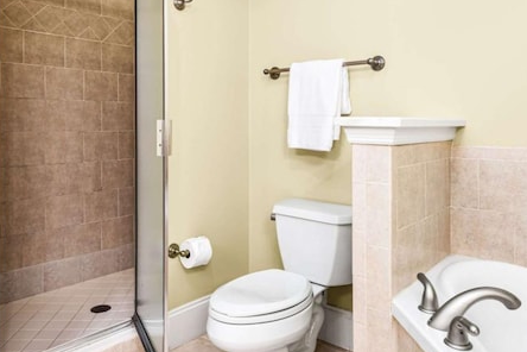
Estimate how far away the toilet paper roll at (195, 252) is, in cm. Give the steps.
Opposite edges: (179, 248), (212, 248)
Real size ≈ 16.8 cm
Apparent size = 212 − 179 = 33 px
Focal length ≈ 400 px
Distance from the camera = focal length × real size ÷ apparent size = 400 × 16.8 ÷ 33 = 203.6 cm
